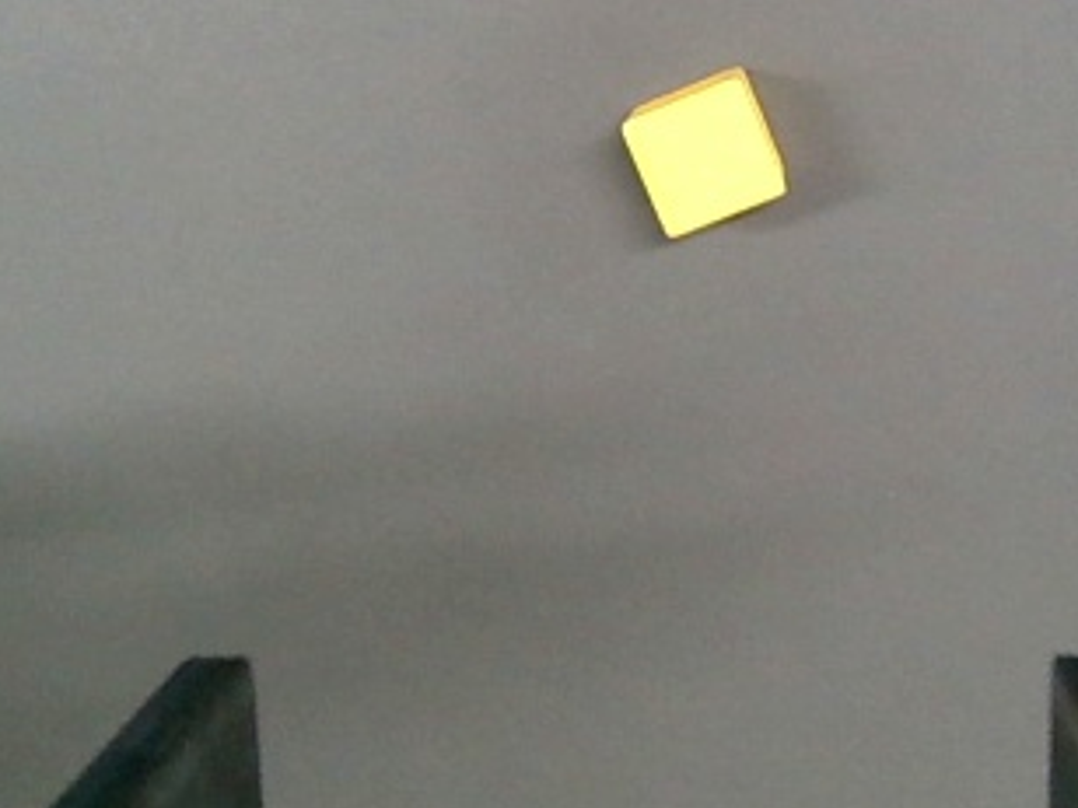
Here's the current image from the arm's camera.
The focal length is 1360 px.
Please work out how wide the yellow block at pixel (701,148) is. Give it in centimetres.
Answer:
5.3 centimetres.
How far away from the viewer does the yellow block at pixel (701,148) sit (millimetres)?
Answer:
531 millimetres.
